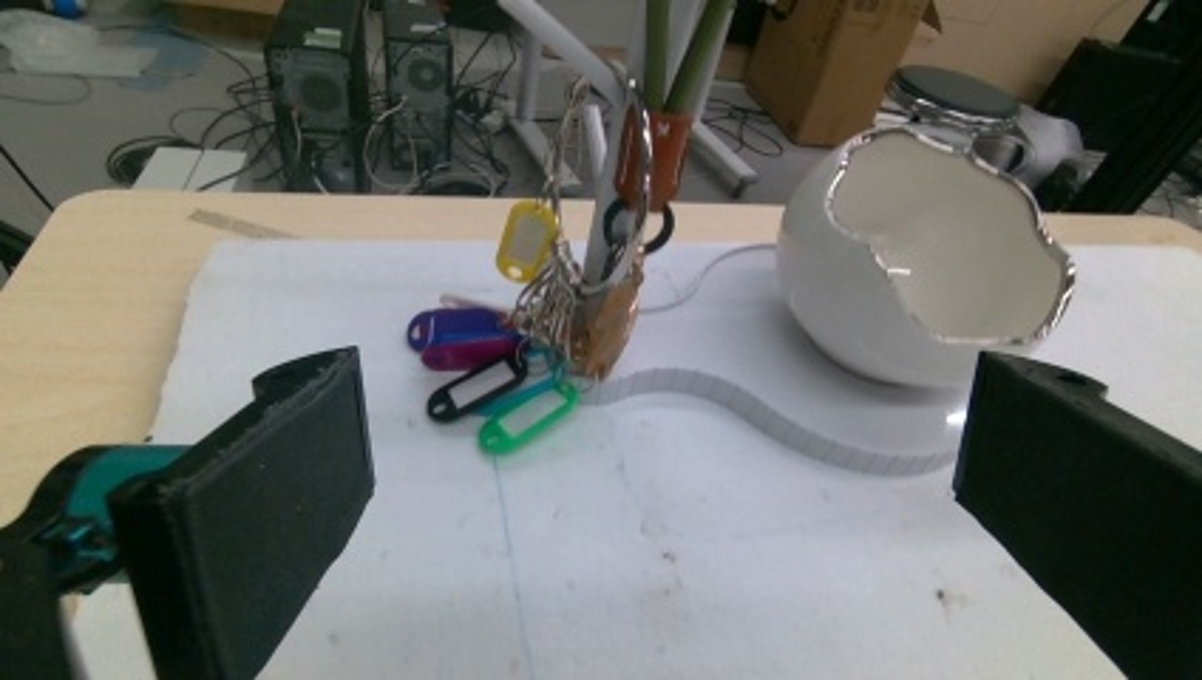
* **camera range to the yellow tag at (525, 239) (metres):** 0.27
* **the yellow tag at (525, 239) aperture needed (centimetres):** 2
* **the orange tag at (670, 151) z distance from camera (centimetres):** 21
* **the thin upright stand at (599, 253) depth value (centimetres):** 25
